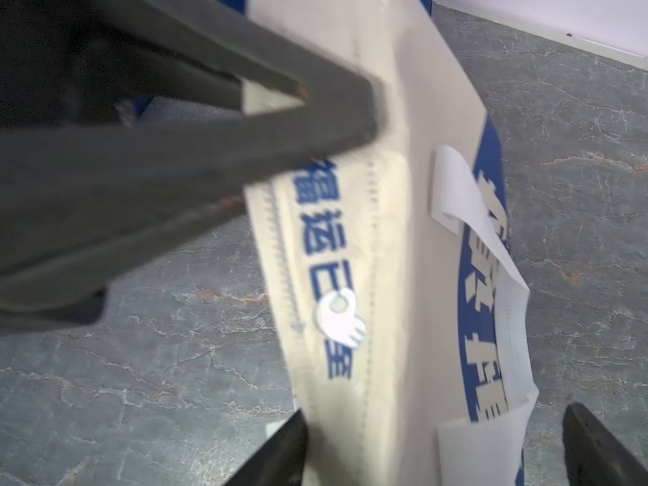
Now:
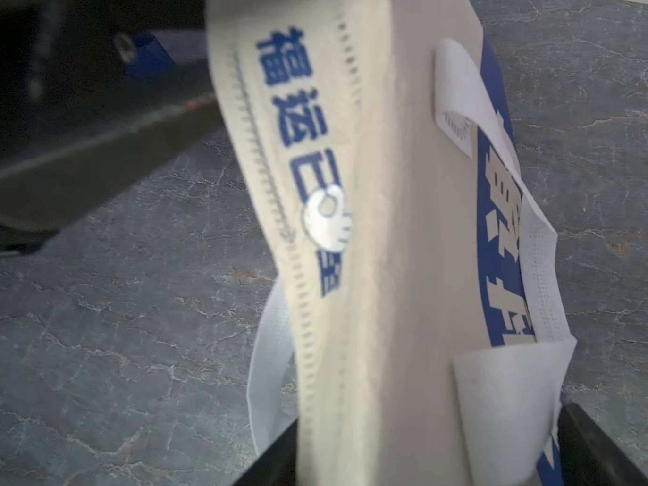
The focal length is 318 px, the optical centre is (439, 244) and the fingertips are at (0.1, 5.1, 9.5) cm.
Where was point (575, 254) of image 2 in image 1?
[535, 281]
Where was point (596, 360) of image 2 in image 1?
[551, 379]
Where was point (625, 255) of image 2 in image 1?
[577, 283]
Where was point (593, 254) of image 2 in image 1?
[551, 281]
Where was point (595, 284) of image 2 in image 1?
[552, 310]
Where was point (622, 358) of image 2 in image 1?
[572, 377]
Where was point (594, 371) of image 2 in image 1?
[549, 388]
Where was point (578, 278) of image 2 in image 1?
[537, 303]
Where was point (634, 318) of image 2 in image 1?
[584, 340]
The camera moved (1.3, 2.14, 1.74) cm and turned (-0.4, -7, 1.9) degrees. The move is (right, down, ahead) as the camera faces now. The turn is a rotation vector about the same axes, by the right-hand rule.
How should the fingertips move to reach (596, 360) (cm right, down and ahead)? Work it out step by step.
In image 1: (551, 379)
Lens distortion: small, but non-square pixels can throw off triangulation
Depth by eye ~ 27.2 cm
Right of the camera ~ 13.4 cm
Down from the camera ~ 9.3 cm
Offset = (right, down, depth) - fingertips = (13.4, 9.3, 27.2) - (0.1, 5.1, 9.5) = (13.3, 4.2, 17.7) cm
Would the fingertips close on that exact spot? no
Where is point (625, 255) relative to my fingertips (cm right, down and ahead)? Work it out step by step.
In image 1: (577, 283)
Lens distortion: small, but non-square pixels can throw off triangulation
Depth by eye ~ 29.7 cm
Right of the camera = (x - centre x) * depth / focal length = (625 - 439) * 29.7 / 318 = 17.4 cm
Down from the camera = (y - centre y) * depth / focal length = (255 - 244) * 29.7 / 318 = 1.0 cm
Offset = (right, down, depth) - fingertips = (17.4, 1.0, 29.7) - (0.1, 5.1, 9.5) = (17.3, -4.1, 20.2) cm
Would the fingertips close on that exact spot? no
